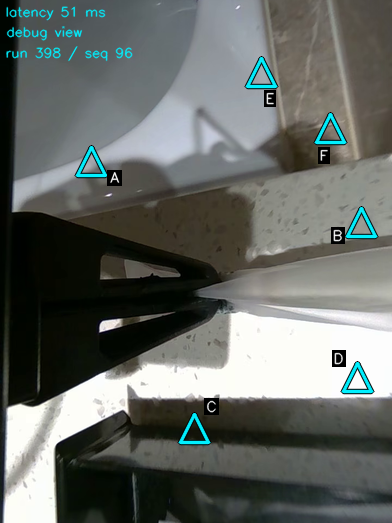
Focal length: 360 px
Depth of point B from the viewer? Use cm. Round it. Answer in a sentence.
Point B appears at a camera distance of 15 cm.
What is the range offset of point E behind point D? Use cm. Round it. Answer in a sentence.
Point E is more remote from the camera than point D by 26 cm.
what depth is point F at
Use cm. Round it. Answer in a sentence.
Point F has a depth from the camera of 41 cm.
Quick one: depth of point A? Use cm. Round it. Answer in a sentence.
The depth of point A is 47 cm.
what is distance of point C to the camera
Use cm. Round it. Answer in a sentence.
Along the camera's viewing axis, point C is 16 cm out.
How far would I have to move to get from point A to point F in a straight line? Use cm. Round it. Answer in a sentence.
From point A to point F it is 30 cm.
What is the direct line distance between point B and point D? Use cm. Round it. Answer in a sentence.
A straight line from point B to point D would be 6 cm long.
